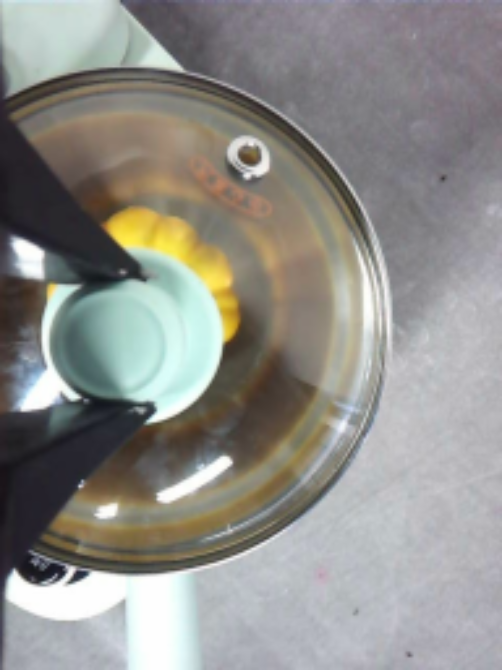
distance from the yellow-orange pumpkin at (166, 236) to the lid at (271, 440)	0.08 metres
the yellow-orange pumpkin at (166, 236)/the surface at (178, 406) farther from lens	the yellow-orange pumpkin at (166, 236)
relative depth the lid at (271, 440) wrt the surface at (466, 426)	-0.16 metres
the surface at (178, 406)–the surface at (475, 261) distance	0.26 metres
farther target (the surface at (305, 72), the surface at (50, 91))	the surface at (305, 72)
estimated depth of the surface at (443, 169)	0.30 metres
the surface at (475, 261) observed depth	0.31 metres
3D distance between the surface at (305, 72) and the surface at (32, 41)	0.16 metres
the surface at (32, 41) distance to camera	0.19 metres
